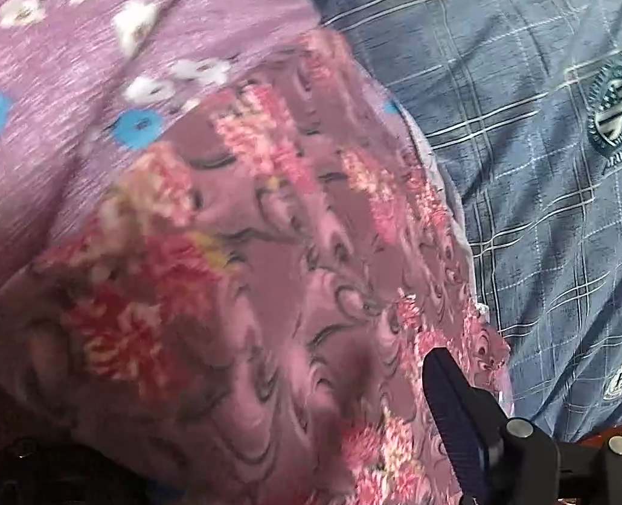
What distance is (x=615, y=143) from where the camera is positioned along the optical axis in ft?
1.10

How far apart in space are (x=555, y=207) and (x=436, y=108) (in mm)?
197

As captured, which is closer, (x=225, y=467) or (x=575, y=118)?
(x=225, y=467)

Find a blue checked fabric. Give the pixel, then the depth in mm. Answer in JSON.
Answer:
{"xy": [522, 103], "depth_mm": 322}

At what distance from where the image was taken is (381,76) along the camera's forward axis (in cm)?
33.0

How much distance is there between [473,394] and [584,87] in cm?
42.0

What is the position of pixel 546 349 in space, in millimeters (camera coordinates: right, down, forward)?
(360, 149, 473)

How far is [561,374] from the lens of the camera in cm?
49.7

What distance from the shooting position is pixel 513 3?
0.28m

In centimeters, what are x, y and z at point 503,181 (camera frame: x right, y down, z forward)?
(21.3, -7.9, 36.6)

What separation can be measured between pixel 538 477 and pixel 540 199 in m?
0.41

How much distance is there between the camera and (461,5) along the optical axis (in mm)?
284

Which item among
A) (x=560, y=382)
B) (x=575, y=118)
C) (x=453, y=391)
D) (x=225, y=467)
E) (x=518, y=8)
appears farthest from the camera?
(x=560, y=382)

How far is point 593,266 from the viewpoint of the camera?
1.353ft

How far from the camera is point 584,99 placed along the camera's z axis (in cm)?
31.5

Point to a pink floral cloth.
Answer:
(251, 248)

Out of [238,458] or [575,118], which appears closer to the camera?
[238,458]

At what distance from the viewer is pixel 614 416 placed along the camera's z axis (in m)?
0.57

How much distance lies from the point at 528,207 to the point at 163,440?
0.43m
